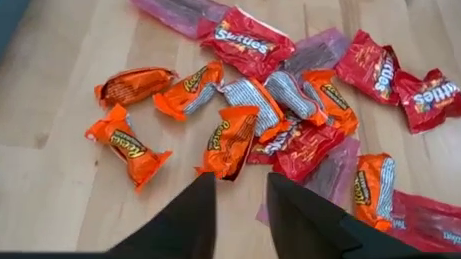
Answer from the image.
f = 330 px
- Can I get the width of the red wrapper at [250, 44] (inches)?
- 3.1 in.
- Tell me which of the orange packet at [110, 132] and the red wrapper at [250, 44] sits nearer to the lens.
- The orange packet.
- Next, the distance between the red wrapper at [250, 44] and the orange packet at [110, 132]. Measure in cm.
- 16.8 cm.
